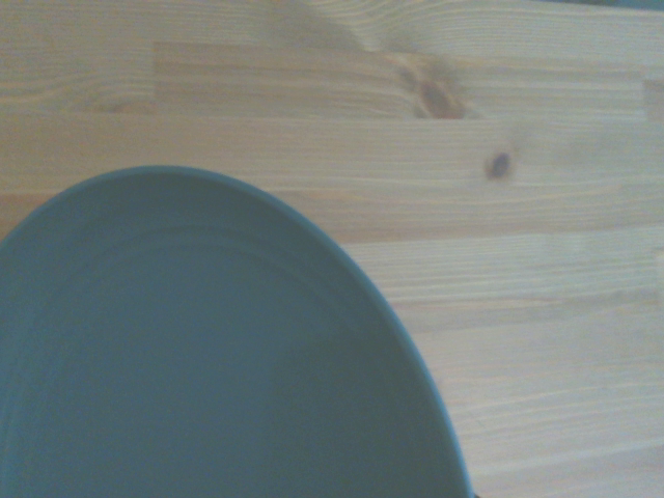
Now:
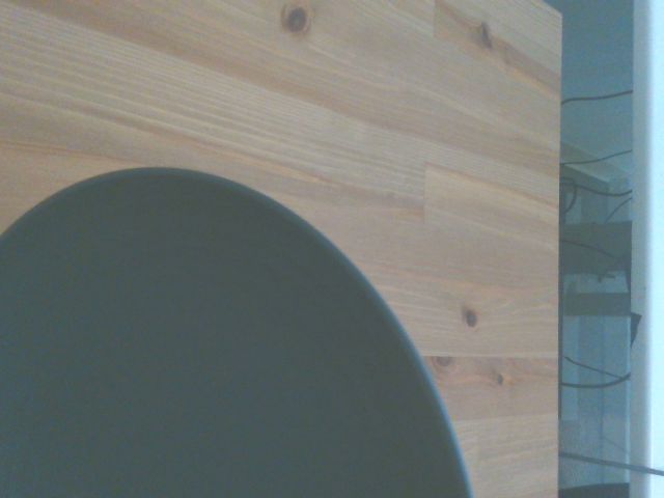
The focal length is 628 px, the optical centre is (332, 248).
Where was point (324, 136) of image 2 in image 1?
[540, 260]
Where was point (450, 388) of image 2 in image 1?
out of view
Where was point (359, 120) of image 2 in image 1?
[574, 233]
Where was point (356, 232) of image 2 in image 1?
[586, 340]
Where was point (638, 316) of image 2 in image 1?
out of view
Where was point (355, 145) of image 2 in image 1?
[573, 258]
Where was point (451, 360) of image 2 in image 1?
out of view
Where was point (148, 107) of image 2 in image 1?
[384, 288]
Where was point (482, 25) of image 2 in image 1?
out of view
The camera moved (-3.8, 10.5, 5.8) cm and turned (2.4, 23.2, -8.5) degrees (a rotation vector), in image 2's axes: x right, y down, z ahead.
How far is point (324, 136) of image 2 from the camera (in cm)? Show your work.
Same point in image 1: (540, 260)
Lens distortion: small
Without the rotation = (540, 260) rotated by (-2.4, -23.2, 8.5) degrees = (274, 296)
Parallax in y = 296 - 136 = 160 px
Pixels from centre = 296 - 248 = 48 px
Depth = (focal length * move down - pixels from centre * move ahead) / parallax = (628 * 10.5 - 48 * 5.8) / 160 = (6594 - 278.4) / 160 = 6315.6 / 160 = 39.5 cm
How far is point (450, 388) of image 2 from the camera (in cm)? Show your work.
Same point in image 1: out of view, so can't triangulate
Depth by eye ~ 46.7 cm
